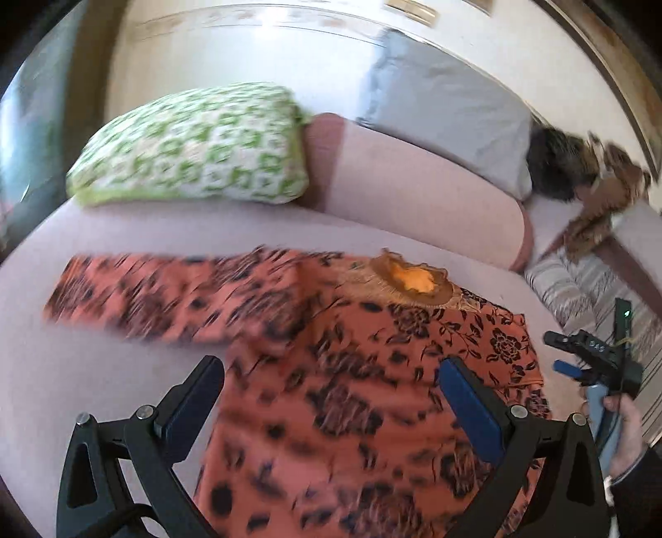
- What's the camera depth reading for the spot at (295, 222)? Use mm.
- ~444 millimeters
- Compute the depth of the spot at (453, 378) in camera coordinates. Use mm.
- ~94 millimeters
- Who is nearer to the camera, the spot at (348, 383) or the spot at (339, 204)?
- The spot at (348, 383)
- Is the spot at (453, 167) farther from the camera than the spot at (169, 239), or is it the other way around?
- The spot at (453, 167)
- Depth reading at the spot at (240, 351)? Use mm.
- ~214 millimeters
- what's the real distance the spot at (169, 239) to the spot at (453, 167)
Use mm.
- ~661 millimeters
